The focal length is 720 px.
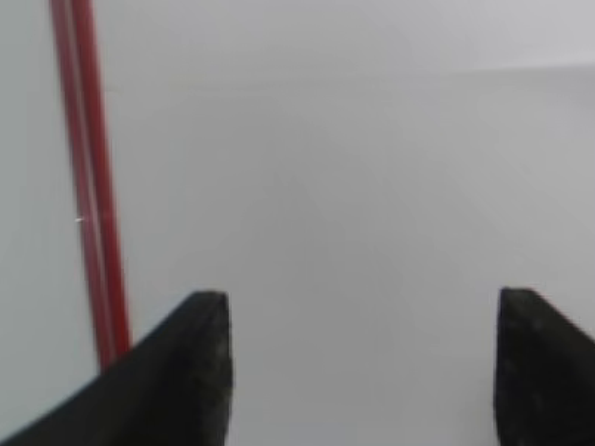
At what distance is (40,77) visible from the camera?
8.28 inches

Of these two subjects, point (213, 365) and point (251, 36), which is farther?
point (251, 36)

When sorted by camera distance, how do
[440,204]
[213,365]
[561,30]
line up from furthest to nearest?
1. [440,204]
2. [561,30]
3. [213,365]

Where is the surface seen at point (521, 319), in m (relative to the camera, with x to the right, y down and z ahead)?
(0.032, 0.014, 0.102)

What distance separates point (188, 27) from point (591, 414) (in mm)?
157

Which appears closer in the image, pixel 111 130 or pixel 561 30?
pixel 561 30

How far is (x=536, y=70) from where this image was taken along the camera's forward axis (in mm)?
196

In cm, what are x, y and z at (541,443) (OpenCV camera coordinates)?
(3.2, 2.9, 9.6)

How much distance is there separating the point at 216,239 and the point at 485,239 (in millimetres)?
81

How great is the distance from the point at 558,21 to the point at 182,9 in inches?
4.08

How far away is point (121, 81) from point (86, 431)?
146mm

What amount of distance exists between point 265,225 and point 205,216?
18 mm

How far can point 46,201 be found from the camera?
0.224m

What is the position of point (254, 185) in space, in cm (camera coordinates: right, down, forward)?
(-1.3, -1.1, 21.5)

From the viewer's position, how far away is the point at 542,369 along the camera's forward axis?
9.4cm

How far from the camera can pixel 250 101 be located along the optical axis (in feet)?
0.678

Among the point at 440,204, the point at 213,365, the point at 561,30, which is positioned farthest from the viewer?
the point at 440,204

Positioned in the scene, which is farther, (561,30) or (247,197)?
(247,197)

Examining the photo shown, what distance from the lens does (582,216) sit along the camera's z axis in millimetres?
210

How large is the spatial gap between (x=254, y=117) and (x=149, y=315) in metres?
0.072

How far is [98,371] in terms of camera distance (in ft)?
0.796

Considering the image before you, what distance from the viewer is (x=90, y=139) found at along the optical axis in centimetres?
21.5

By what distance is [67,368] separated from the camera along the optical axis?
24.3cm
